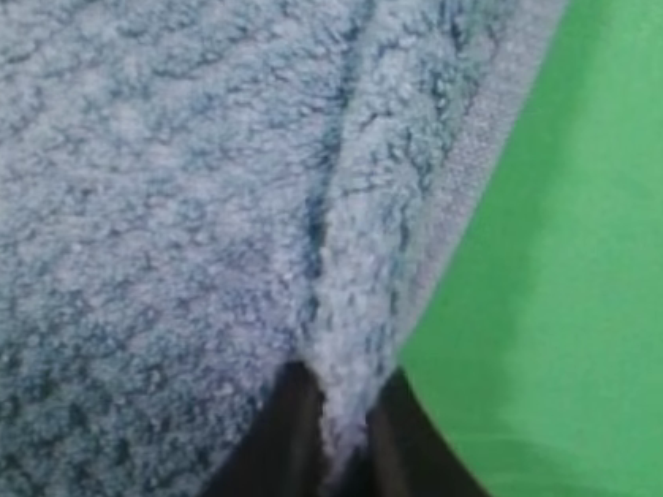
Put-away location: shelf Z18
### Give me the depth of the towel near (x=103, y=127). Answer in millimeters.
It's about 150 millimetres away.

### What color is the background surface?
Bright green

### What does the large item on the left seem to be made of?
Fluffy terry-like fabric

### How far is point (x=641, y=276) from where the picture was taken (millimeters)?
Approximately 135 millimetres.

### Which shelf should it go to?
Z18

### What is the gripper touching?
A grey-blue towel

